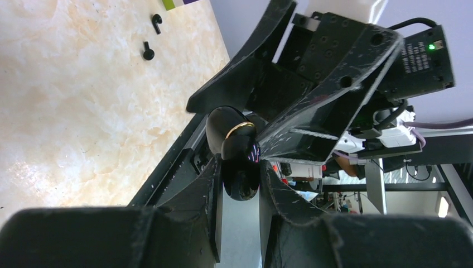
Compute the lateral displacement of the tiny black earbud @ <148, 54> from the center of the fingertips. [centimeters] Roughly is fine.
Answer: 14 cm left
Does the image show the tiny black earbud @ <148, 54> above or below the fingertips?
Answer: above
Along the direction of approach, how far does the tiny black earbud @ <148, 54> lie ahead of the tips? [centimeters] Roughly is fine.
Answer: 25 cm
